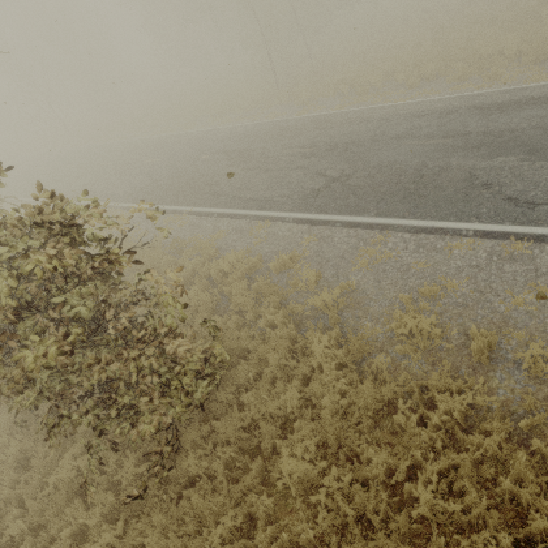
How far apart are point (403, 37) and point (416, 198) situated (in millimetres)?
18006

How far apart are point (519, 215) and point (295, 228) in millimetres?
5498

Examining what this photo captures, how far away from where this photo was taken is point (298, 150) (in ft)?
49.2

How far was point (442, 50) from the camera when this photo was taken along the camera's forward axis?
60.8 ft

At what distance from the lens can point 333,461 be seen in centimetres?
620

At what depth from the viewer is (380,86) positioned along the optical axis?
57.9 feet

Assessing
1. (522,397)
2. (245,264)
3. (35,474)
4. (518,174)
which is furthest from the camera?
(245,264)

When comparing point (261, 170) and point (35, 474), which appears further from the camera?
point (261, 170)

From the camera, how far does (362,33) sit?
2736cm

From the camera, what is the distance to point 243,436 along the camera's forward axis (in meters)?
6.58

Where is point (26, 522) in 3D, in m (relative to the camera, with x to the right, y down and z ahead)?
(-4.06, 4.11, 7.55)

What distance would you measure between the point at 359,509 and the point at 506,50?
16284 mm

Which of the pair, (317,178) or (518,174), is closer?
(518,174)

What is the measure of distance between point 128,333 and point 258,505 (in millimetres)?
3048

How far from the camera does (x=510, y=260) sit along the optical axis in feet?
24.1

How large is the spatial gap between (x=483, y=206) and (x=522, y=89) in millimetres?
6333

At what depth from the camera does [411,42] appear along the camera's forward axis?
823 inches

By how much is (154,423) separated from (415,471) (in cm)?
353

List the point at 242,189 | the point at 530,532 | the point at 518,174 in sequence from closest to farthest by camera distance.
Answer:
the point at 530,532 < the point at 518,174 < the point at 242,189

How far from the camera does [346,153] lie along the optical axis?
1316cm

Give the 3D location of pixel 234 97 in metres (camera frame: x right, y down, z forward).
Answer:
(-2.56, -11.87, 27.72)

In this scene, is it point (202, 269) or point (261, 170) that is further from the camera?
point (261, 170)
